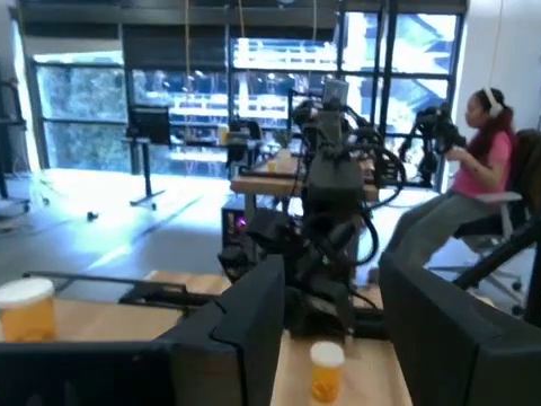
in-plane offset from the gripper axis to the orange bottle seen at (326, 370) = right by 27 mm and down by 317 mm
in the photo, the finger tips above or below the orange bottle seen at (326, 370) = above
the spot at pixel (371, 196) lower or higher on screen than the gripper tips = higher
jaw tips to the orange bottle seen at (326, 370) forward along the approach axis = 286 mm
